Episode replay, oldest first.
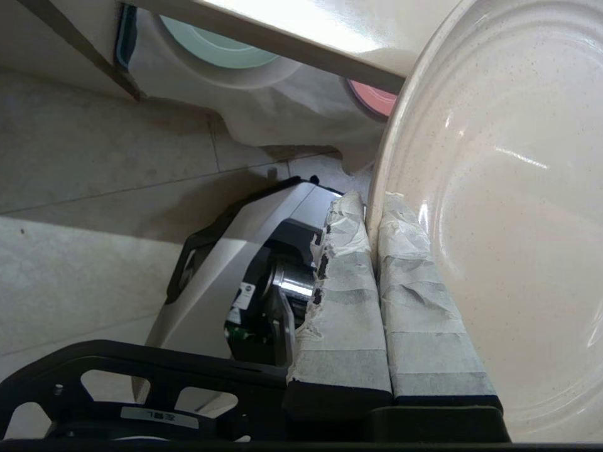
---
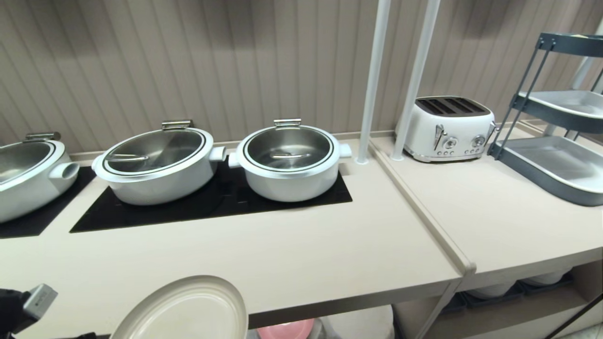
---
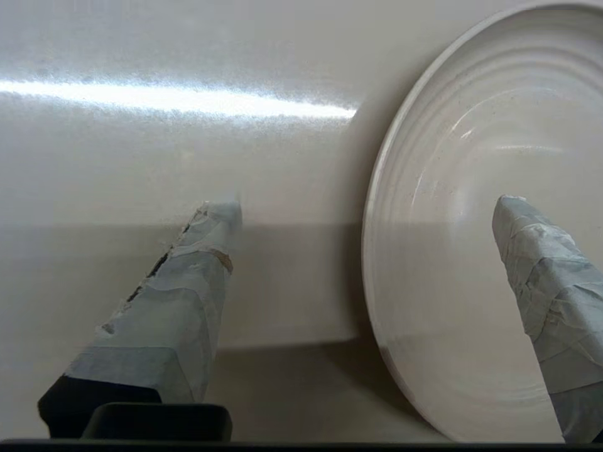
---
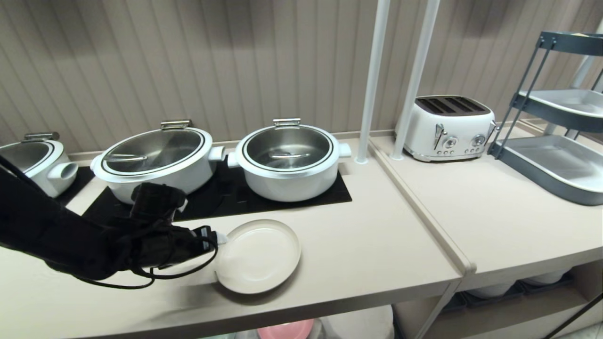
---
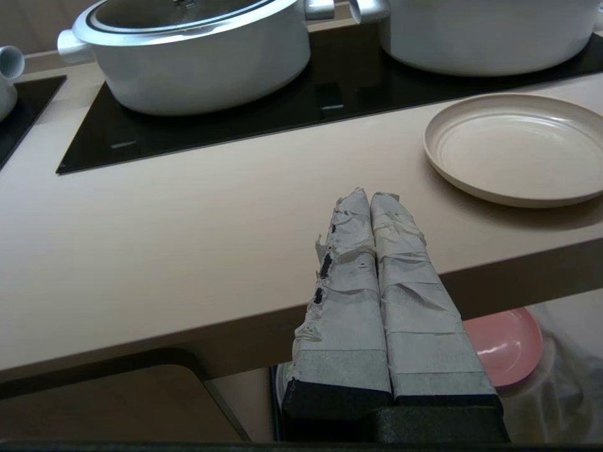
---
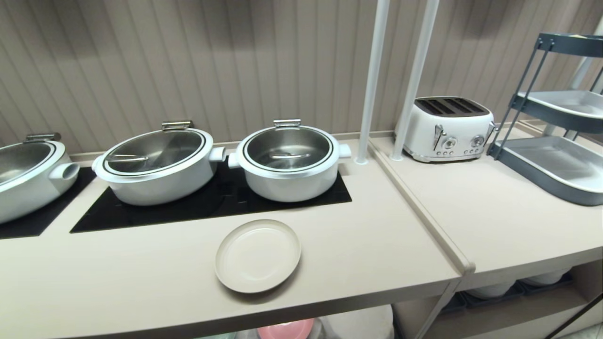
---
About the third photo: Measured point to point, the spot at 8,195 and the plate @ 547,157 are 222 mm apart.
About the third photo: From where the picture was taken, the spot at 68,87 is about 141 mm away.
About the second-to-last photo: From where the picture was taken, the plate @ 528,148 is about 407 mm away.
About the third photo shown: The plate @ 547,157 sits 187 mm from the camera.
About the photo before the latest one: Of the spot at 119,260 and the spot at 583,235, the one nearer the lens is the spot at 583,235.
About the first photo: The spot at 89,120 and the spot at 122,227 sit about 248 mm from each other.
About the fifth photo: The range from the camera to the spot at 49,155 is 565 mm.
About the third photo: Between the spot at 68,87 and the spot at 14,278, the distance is 66 mm.
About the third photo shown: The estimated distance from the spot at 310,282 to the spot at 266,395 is 51 mm.
